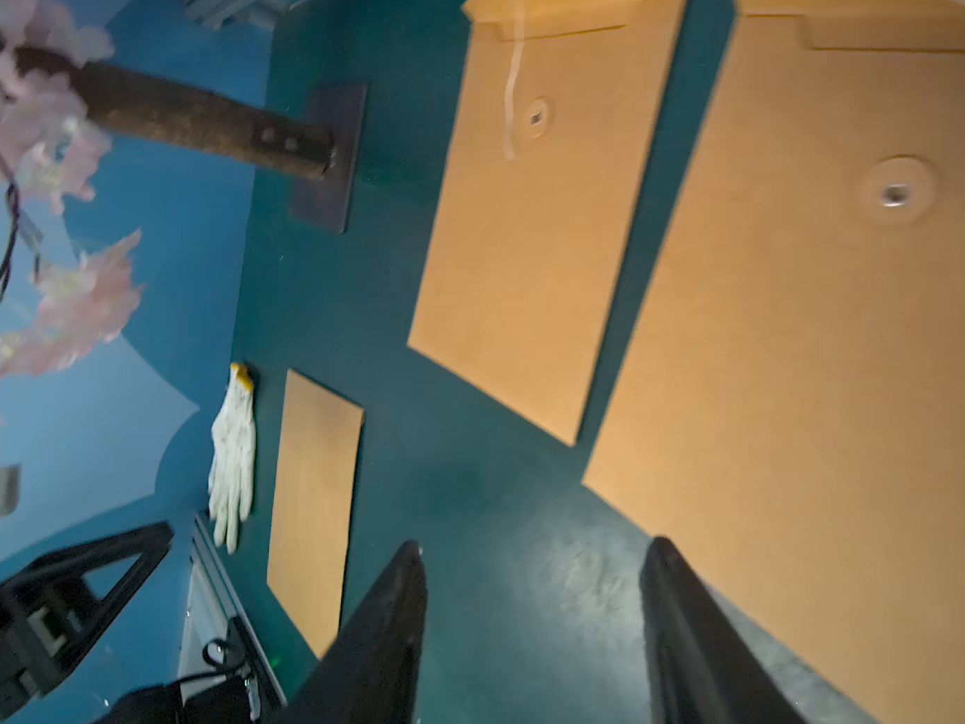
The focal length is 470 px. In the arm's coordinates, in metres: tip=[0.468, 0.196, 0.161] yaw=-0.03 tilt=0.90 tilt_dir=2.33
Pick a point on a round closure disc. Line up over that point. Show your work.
Round closure disc: at (897, 192)
Spot straight below the gripper: (758, 464)
Error right in the picture: about 0.055 m
Error up in the picture: about 0.101 m
Picture right, in the arm's axes = (cos(yaw), sin(yaw)) = (cos(-0.03), sin(-0.03)) = (1.000, -0.030)
Picture up, in the arm's axes = (-sin(yaw), cos(yaw)) = (0.030, 1.000)
Move = error right * picture right + error up * picture up = 0.055 * (1.000, -0.030) + 0.101 * (0.030, 1.000) = (0.058, 0.099) m
New position = tip + move = (0.468, 0.196) + (0.058, 0.099) = (0.526, 0.295) m
Distance to move = sqrt(0.058^2 + 0.099^2) = 0.115 m
Lined up already (within 0.02 m)? 0.115 >= 0.02, so no
